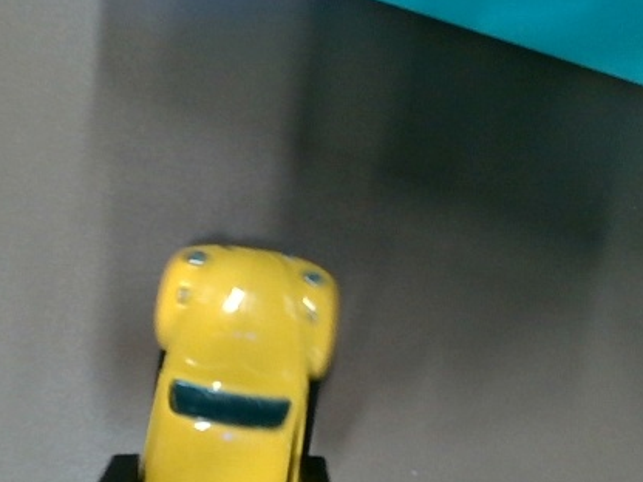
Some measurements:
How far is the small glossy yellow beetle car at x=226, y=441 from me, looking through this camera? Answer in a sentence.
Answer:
It's about 13.9 centimeters away.
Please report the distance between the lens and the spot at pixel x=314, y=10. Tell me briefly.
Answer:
About 17.4 centimeters from the camera.
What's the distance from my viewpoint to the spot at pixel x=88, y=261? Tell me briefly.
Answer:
About 17.1 centimeters.
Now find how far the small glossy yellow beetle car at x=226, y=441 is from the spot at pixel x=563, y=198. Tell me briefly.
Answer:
Around 11.7 centimeters.
